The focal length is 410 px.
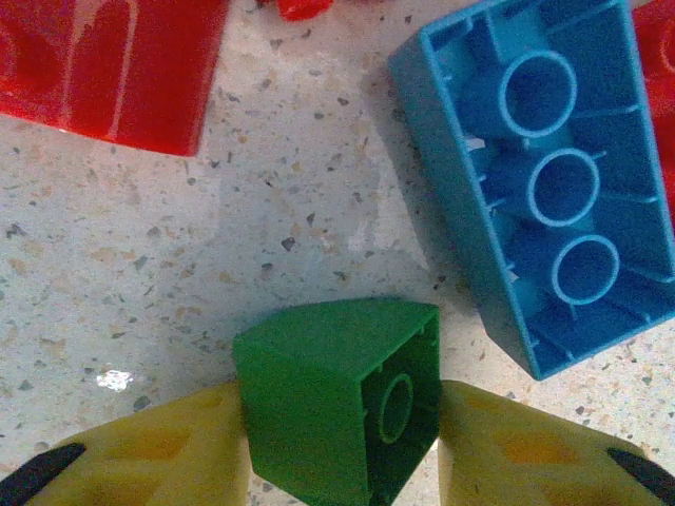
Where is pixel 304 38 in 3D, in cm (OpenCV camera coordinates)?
(-0.6, -4.1, 7.7)

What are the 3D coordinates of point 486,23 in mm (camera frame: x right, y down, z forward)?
(24, -37, 66)

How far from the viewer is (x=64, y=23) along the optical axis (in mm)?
55

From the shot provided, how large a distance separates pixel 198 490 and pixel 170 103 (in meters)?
0.062

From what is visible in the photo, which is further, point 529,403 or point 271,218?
point 529,403

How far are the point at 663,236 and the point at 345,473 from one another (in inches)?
2.74

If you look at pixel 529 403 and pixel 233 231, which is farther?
pixel 529 403

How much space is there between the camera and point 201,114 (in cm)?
7.6

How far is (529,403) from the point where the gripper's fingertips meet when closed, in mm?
50

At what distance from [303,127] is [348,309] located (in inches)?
1.51

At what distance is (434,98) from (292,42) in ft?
0.103

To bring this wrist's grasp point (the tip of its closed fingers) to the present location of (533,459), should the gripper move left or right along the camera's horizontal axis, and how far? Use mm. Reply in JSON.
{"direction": "right", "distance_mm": 32}

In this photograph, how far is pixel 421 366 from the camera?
3.43 inches

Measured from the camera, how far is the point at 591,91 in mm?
71

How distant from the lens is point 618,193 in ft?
0.245

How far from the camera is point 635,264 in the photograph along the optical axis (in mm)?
78

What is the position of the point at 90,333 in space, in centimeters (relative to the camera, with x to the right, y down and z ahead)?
(-5.2, 1.7, 8.6)

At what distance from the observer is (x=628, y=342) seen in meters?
0.105

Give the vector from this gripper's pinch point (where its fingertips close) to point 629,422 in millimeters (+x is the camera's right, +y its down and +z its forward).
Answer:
(79, 12, 18)

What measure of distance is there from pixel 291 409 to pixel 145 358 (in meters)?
0.037

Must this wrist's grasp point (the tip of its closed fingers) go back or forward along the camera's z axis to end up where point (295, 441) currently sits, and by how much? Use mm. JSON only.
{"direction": "back", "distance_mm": 17}

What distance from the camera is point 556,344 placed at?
77 millimetres

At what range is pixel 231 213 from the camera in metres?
0.083

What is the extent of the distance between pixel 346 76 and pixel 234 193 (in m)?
0.032
